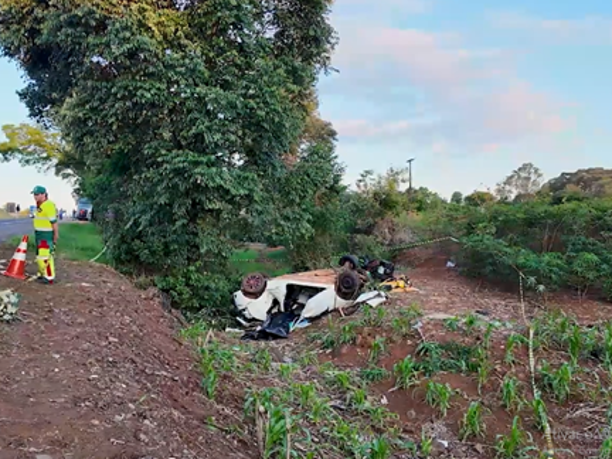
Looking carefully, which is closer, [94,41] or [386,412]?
[386,412]

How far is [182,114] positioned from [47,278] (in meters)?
5.44

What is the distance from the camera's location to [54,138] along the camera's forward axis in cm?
3362

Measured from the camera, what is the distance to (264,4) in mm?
14753

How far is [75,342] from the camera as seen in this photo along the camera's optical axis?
6.02 meters

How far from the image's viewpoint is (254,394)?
6245mm

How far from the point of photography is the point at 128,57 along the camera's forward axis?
12.7 meters

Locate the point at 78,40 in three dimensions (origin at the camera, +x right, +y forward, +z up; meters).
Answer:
(-4.81, 12.71, 4.00)

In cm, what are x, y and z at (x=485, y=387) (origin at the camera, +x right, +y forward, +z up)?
(231, 770, -204)

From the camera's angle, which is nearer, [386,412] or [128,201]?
[386,412]

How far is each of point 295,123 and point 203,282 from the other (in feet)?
14.1

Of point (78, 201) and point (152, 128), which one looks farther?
point (78, 201)

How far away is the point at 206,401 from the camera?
18.8 ft

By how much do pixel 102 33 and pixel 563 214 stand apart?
1050cm

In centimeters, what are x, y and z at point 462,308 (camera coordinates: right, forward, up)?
(291, 1109, -146)

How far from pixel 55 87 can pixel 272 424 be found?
13232 mm

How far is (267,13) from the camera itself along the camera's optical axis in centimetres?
1482

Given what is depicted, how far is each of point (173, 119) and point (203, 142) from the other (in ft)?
2.98

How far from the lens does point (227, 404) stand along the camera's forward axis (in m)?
6.02

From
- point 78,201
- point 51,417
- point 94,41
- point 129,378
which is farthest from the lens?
point 78,201

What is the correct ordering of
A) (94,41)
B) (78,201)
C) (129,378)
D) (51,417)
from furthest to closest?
(78,201)
(94,41)
(129,378)
(51,417)

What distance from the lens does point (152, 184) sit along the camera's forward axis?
43.6 feet

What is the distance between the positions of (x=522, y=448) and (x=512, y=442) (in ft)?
0.63
